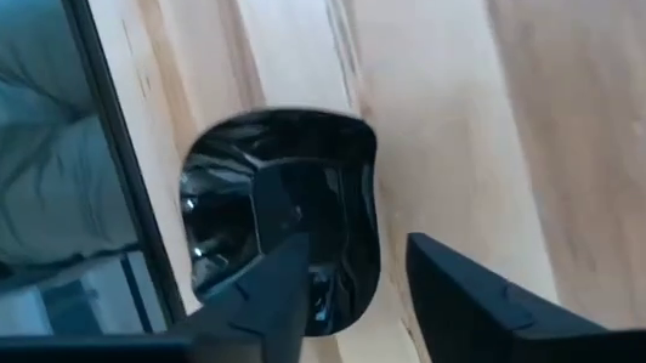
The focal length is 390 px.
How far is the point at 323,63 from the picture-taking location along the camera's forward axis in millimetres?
143

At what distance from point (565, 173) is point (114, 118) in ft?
0.684

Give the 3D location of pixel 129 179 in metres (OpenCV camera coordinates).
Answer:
(-0.104, -0.001, 0.211)

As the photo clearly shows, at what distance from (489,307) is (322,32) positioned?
11.1cm

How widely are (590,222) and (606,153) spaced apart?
20 mm

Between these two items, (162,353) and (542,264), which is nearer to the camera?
(162,353)

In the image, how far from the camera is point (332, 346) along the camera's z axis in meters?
0.168

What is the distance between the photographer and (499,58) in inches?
4.52

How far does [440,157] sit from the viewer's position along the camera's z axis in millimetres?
129

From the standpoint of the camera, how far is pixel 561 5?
0.105 meters

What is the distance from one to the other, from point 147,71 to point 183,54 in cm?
2.7

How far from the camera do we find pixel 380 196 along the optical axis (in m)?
0.143

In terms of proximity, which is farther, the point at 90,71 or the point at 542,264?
the point at 90,71

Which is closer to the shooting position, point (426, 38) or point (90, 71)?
point (426, 38)

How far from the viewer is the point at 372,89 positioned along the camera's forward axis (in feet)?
0.447

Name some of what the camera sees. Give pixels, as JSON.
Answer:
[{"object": "rounded black plate", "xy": [282, 216]}]

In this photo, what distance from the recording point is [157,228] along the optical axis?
21.0 cm

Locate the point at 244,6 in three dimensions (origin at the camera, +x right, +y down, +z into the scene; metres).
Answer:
(-0.031, -0.070, 0.155)
